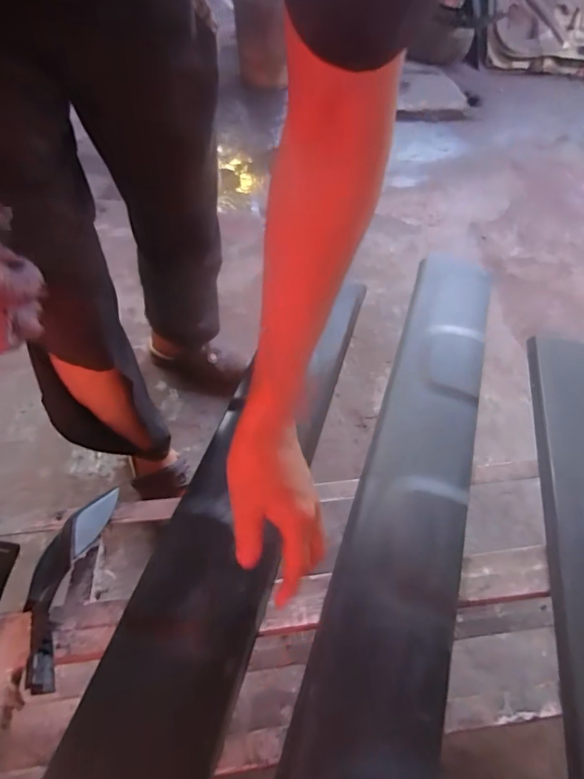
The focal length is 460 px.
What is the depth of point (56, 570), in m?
0.458
